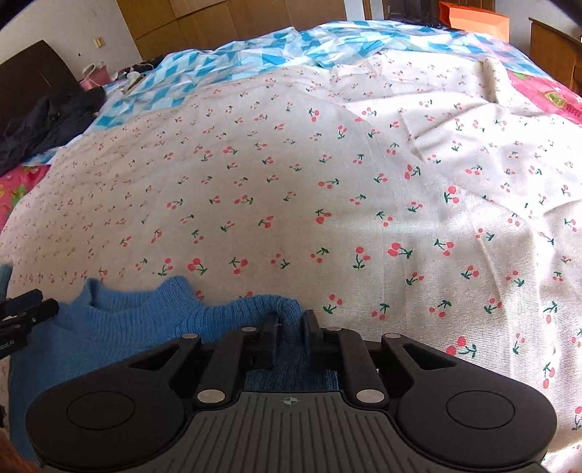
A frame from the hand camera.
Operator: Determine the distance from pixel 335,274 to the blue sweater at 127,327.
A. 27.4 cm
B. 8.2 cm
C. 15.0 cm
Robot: C
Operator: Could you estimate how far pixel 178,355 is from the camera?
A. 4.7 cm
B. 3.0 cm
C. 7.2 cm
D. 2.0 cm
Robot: C
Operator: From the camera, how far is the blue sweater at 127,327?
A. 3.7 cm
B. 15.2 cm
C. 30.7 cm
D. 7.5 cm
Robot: B
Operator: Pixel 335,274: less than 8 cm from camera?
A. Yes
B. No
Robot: B
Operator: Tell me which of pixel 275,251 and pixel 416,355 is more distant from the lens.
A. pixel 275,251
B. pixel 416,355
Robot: A
